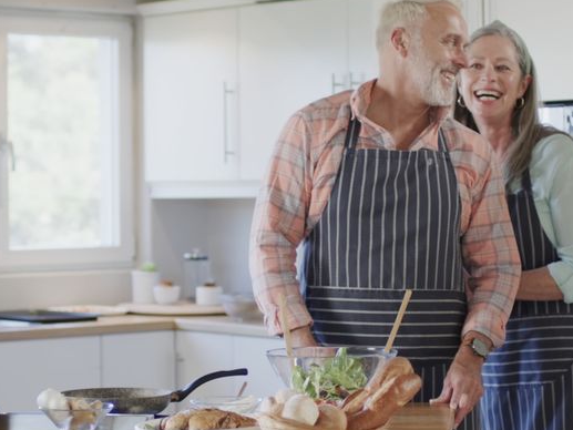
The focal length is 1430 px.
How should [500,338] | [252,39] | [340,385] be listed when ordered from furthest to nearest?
[252,39], [500,338], [340,385]

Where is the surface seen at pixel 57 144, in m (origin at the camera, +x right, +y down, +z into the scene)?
(-0.93, -0.29, 5.80)

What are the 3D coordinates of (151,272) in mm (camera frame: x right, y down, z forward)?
(-550, 232, 5796)

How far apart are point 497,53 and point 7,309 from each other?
9.34 feet

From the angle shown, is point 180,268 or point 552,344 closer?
point 552,344

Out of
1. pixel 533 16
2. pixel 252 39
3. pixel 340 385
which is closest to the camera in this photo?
pixel 340 385

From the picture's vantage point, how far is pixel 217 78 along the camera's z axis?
5561mm

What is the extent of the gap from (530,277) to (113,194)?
304 cm

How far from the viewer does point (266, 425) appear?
81.9 inches

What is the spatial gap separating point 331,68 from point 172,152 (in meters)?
0.87

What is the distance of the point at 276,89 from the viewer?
538cm

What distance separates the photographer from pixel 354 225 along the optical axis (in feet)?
9.62

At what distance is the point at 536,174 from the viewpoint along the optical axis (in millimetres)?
3279

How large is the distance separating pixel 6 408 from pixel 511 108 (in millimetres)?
2219

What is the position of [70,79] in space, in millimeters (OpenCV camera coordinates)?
(-880, -553, 5822)

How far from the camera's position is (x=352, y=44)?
515 cm

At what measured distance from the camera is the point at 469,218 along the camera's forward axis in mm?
2987

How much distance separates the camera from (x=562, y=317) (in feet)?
10.6

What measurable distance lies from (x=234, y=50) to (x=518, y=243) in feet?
8.00

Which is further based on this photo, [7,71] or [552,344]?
[7,71]

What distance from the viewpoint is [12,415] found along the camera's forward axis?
99.0 inches

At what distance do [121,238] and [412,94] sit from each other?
10.3 feet

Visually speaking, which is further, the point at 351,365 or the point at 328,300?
the point at 328,300
